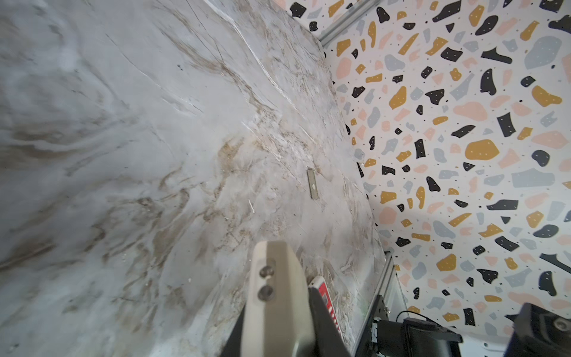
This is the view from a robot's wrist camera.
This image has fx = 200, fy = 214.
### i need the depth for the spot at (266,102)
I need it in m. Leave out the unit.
0.354

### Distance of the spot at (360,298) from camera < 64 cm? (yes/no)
Yes.

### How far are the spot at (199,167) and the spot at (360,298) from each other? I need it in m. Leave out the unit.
0.440

